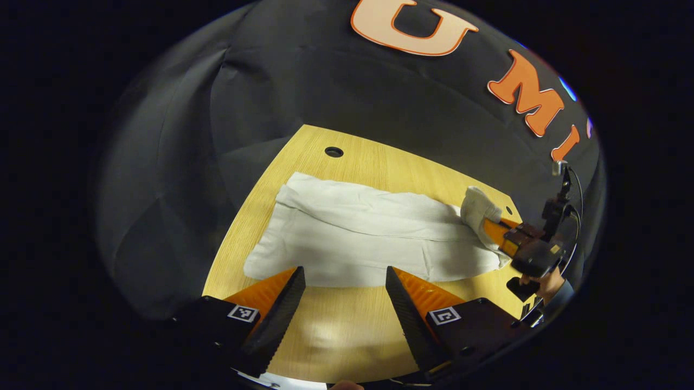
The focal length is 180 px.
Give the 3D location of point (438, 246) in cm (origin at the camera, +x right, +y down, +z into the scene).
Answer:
(18.1, 10.8, 29.4)

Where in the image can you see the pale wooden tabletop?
(347, 336)

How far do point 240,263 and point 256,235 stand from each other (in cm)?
5.7

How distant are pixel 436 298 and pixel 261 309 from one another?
0.11m

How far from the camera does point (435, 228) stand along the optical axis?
1.043 ft

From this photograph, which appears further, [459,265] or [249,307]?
[459,265]

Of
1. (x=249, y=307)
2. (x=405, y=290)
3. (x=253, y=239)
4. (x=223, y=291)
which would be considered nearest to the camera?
(x=249, y=307)

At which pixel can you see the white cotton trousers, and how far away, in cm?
[368, 238], 27.6 cm

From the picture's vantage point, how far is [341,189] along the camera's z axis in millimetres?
327

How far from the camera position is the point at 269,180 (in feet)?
1.06

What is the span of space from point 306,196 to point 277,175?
9.8 cm

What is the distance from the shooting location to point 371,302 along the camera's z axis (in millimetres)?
204

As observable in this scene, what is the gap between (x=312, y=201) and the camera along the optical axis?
0.963 feet

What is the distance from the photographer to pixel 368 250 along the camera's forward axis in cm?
26.1

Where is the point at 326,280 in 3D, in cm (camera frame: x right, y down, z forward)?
(-2.8, 12.9, 21.3)

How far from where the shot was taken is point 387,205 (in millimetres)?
331

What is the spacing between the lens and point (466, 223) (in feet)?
1.09

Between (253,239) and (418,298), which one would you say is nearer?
(418,298)

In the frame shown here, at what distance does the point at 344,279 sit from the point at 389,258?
85 millimetres
